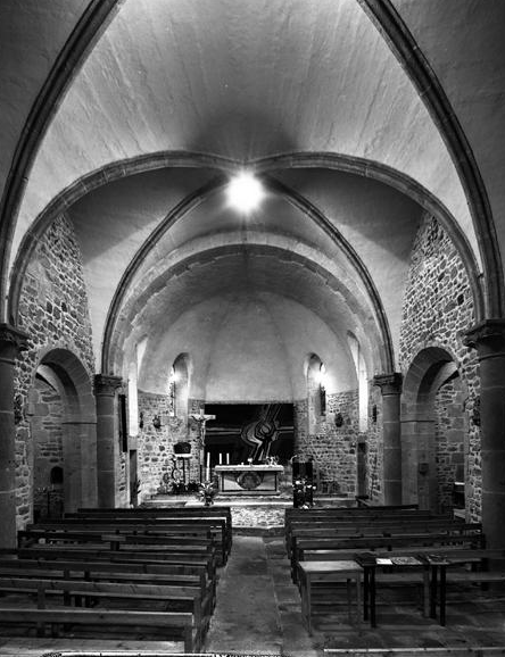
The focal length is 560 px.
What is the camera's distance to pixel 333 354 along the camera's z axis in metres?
21.2

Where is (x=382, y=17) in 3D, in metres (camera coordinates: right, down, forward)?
(1.72, -4.12, 7.36)

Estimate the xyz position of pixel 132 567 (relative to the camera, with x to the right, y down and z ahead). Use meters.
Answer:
(-1.44, 2.88, 6.70)

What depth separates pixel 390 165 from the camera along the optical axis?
10728mm

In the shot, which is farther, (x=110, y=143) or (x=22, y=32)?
(x=110, y=143)

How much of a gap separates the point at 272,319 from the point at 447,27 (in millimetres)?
16134

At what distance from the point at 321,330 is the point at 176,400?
664cm

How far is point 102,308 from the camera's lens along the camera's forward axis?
14.4 m

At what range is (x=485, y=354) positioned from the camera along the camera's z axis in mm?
9013

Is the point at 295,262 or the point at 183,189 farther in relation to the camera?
the point at 295,262

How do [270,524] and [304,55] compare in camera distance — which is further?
[270,524]

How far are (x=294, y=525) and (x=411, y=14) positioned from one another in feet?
26.4

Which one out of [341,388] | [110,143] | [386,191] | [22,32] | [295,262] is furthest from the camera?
[341,388]

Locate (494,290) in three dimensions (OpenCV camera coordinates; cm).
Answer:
(395, -62, 908)

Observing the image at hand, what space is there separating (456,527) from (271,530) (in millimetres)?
5787

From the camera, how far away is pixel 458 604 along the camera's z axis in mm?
7772

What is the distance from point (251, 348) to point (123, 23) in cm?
1659

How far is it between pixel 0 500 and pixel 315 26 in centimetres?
855

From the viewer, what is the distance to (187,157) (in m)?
11.5

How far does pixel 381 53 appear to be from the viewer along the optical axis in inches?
333

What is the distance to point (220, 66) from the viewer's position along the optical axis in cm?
897

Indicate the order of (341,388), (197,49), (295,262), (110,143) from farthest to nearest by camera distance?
(341,388) > (295,262) > (110,143) > (197,49)

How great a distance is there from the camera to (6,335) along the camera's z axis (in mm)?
8684
